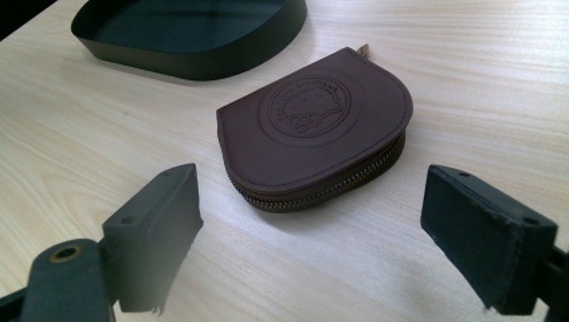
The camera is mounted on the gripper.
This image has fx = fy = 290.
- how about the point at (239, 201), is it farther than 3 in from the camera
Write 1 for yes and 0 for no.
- 1
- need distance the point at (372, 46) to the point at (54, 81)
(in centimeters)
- My estimate is 35.0 cm.
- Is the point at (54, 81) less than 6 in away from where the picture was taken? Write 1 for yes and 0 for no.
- 0
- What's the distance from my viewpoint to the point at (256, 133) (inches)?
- 6.4 in, roughly.
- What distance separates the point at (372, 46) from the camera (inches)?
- Depth: 8.7 in.
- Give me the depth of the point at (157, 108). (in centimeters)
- I'd estimate 24.9 cm.
